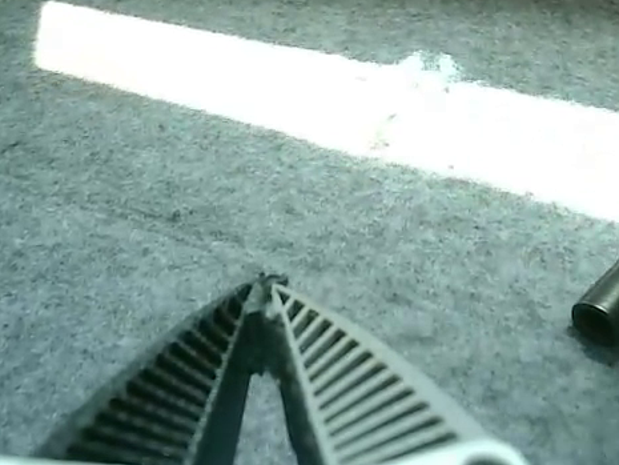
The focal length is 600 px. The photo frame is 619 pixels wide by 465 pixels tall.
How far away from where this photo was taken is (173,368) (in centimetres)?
10.1

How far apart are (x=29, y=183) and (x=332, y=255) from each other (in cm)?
13.4

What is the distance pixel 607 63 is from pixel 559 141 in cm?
6.8

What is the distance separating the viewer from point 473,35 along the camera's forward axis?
12.52 inches

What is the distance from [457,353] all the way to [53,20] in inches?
10.92

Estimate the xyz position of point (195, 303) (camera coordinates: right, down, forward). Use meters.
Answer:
(-0.042, 0.026, 0.220)

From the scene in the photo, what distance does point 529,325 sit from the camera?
8.46 inches

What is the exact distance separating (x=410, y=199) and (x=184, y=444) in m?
0.179

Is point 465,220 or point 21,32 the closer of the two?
point 465,220

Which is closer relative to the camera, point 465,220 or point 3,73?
point 465,220

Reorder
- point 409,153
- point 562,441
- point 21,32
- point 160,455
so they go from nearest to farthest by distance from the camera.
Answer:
point 160,455 < point 562,441 < point 409,153 < point 21,32

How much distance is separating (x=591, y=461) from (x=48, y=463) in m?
0.166

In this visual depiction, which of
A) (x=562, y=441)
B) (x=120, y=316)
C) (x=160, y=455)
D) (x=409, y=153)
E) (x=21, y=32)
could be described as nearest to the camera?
(x=160, y=455)

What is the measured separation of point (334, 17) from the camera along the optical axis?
1.075 feet

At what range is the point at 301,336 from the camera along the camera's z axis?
11.1cm

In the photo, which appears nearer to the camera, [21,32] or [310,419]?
[310,419]

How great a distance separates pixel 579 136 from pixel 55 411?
0.785 ft

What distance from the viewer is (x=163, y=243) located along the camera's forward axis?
236mm

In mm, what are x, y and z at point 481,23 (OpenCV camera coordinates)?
(93, -114, 324)

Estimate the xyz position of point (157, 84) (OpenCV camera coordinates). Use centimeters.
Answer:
(-7.6, -7.4, 29.4)

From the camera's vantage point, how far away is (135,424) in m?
0.088

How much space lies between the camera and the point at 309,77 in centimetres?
29.7

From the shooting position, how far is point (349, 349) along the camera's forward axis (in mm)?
107
